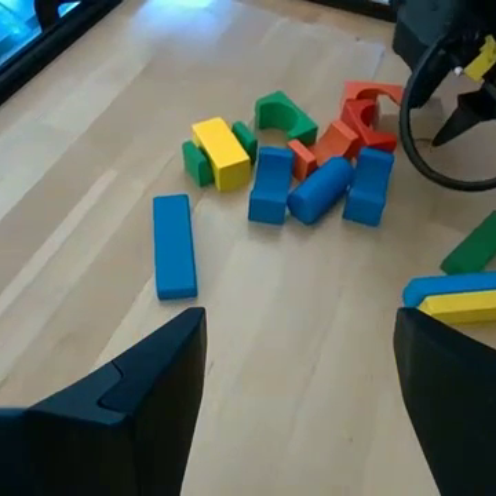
Q: Between the green bar seen at [467, 261] and the yellow block seen at [212, 135], how far is it?
A: About 9.2 in.
Q: I need the width of the yellow block seen at [212, 135].
A: About 1.2 in.
Q: what length is the yellow block seen at [212, 135]
A: About 2.6 in.
Q: Work out how far the yellow block seen at [212, 135] is from the camera's viewpoint.
A: About 15.4 in.
